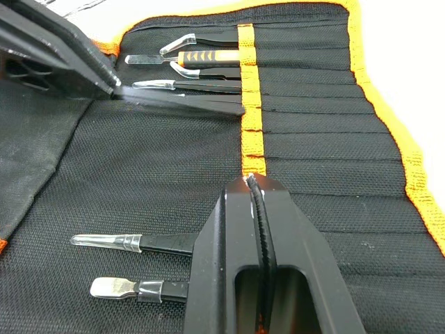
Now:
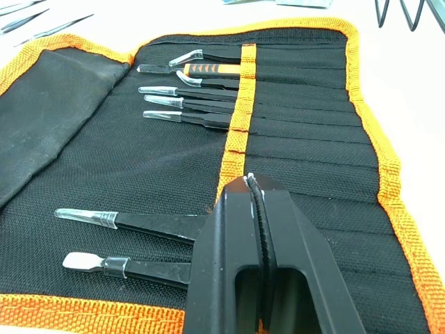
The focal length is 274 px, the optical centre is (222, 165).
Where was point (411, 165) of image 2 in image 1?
out of view
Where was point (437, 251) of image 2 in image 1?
out of view
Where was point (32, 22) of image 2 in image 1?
out of view
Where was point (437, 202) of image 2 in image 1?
out of view
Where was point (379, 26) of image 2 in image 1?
out of view
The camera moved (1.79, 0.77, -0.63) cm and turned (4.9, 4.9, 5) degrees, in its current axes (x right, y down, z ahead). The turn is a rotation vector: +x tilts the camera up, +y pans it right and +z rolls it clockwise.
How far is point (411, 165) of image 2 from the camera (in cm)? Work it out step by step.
Same point in image 1: out of view, so can't triangulate
Depth by eye ≈ 13.1 cm
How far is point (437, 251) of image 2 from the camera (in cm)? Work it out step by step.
Same point in image 1: out of view, so can't triangulate
Depth by eye ≈ 9.9 cm
